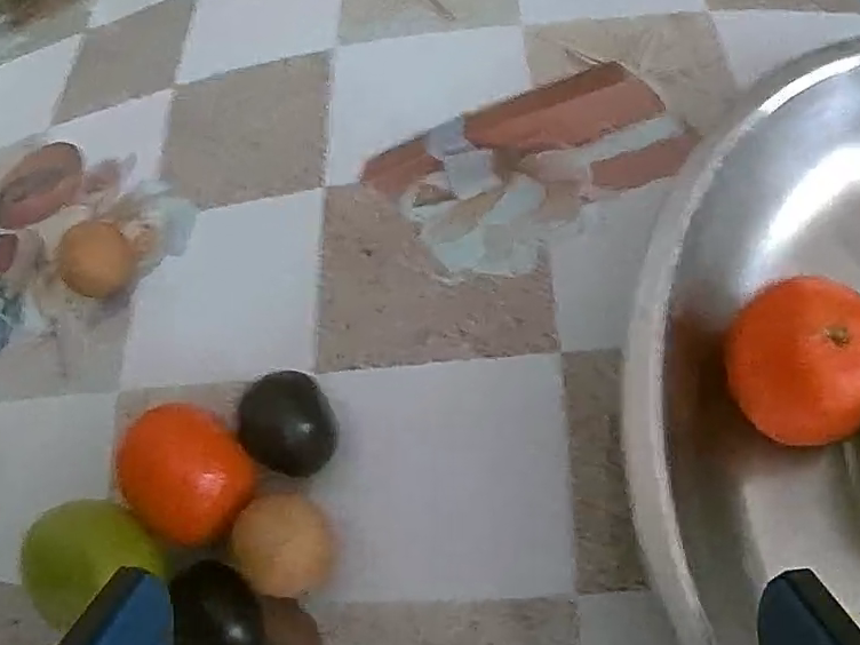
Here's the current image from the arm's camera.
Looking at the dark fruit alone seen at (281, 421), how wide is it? 23 mm.
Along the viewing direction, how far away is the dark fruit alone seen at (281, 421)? 161 mm.
